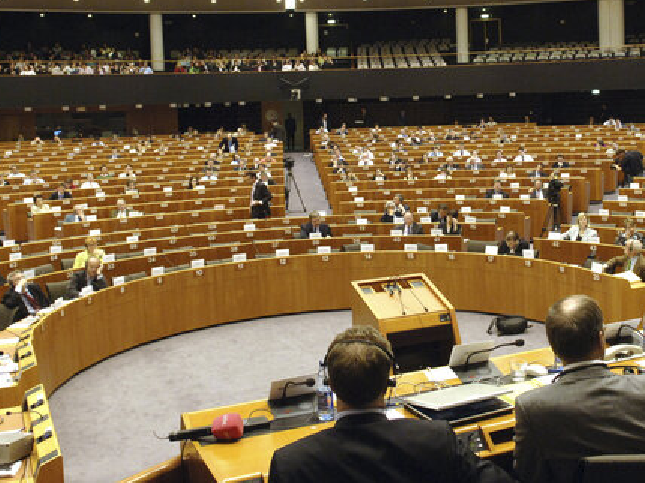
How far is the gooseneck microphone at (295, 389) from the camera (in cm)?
344.3
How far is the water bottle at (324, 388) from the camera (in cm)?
338.9
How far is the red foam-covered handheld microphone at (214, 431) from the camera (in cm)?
296.5
